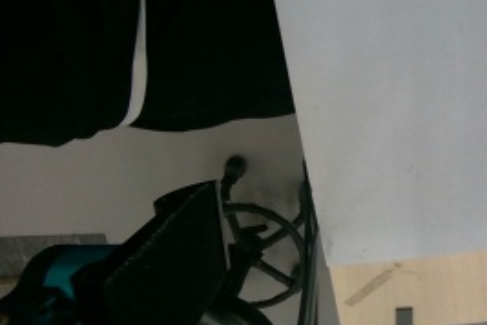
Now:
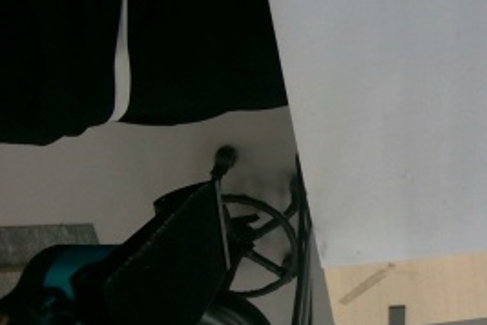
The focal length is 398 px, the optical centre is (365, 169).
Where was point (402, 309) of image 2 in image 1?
[409, 311]
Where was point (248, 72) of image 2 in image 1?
[255, 71]
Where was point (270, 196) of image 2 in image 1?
[279, 205]
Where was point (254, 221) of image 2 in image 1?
[263, 231]
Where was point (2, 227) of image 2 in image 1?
[18, 237]
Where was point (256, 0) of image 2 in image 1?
[262, 2]
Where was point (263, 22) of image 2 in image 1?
[269, 23]
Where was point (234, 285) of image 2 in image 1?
[243, 294]
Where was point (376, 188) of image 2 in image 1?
[381, 184]
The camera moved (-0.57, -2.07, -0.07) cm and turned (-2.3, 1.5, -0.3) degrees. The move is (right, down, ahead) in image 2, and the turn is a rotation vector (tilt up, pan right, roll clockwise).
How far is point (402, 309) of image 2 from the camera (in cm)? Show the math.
Same point in image 1: (409, 311)
Lens distortion: small
Without the rotation = (409, 311) rotated by (2.3, -1.5, 0.3) degrees = (397, 293)
Parallax in y = 293 - 309 = -16 px
Pixels from centre = 293 - 169 = 124 px
Depth = (focal length * move down - pixels from centre * move ahead) / parallax = (398 * (-2.07) - 124 * (-0.07)) / (-16) = (-823.86 - (-8.68)) / (-16) = -815.18 / (-16) = 50.9 cm
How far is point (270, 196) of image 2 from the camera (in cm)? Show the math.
Same point in image 1: (279, 205)
Lens distortion: small
Without the rotation = (279, 205) rotated by (2.3, -1.5, 0.3) degrees = (268, 189)
Parallax in y = 189 - 196 = -7 px, too small to triangulate
Estimated depth ~ 124.1 cm
